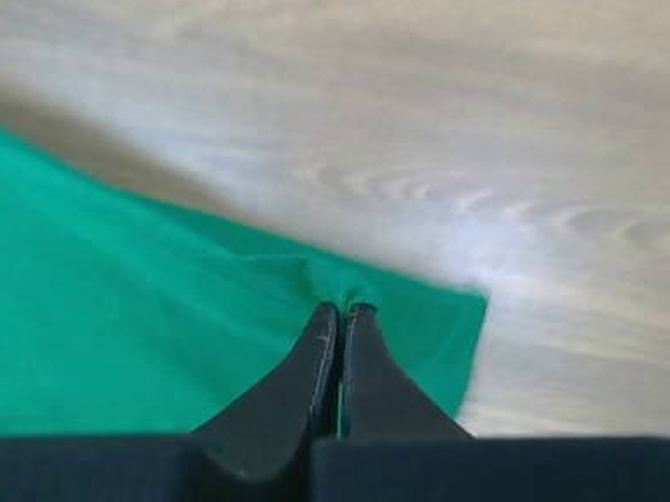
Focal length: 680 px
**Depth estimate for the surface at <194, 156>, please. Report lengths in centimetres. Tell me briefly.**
It's roughly 32.7 centimetres from the lens.

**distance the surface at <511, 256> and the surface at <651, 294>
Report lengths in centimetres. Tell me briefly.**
Just about 6.5 centimetres.

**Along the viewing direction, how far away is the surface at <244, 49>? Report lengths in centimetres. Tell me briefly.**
Somewhere near 32.7 centimetres.

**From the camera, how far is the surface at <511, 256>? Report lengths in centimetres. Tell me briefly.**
Roughly 30.8 centimetres.

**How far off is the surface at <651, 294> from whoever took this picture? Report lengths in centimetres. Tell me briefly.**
Depth: 30.1 centimetres.

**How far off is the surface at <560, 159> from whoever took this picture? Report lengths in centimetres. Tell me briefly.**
30.8 centimetres from the camera.

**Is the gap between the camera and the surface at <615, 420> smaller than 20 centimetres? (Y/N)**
N

